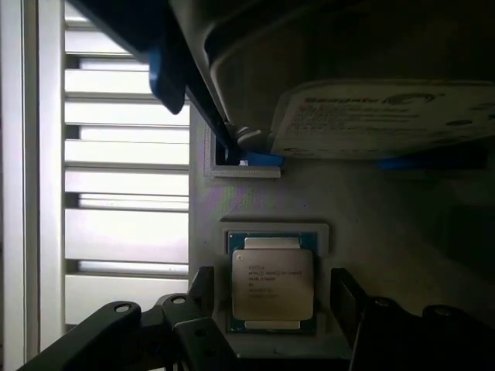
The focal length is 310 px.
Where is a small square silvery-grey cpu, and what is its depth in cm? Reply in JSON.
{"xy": [272, 280], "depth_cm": 15.6}
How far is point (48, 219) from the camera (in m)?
0.179
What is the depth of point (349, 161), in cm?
16.6
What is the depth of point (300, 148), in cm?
11.8
